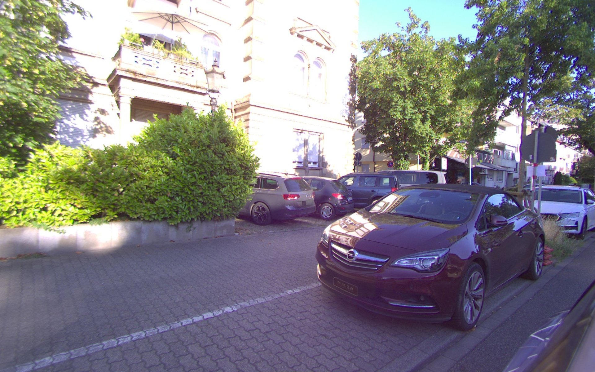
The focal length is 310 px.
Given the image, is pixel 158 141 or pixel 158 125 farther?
pixel 158 125

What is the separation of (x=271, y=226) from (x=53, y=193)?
492cm

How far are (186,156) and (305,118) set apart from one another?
35.5 feet

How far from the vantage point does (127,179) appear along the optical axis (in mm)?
5634

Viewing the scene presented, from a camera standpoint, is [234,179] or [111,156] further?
[234,179]

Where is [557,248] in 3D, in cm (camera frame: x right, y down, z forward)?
(564, 135, 657)

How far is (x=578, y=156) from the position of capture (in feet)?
253

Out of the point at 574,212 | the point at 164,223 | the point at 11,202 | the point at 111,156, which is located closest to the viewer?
the point at 11,202

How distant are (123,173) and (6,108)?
2432 millimetres

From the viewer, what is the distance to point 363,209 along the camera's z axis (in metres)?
4.30

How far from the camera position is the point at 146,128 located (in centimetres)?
833

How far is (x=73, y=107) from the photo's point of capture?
11.3 metres

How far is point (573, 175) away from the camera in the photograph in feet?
217

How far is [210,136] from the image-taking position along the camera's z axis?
651 centimetres

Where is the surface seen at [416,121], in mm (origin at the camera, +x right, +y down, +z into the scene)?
(6351, -3033, 15825)

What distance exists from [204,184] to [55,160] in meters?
2.54

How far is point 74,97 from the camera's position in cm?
1119

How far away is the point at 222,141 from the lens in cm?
693

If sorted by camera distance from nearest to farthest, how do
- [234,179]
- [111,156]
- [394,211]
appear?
1. [394,211]
2. [111,156]
3. [234,179]

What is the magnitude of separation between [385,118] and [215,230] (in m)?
14.0

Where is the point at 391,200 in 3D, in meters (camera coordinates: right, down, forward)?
(1.44, 0.25, 4.52)

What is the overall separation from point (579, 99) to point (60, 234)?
36.3m
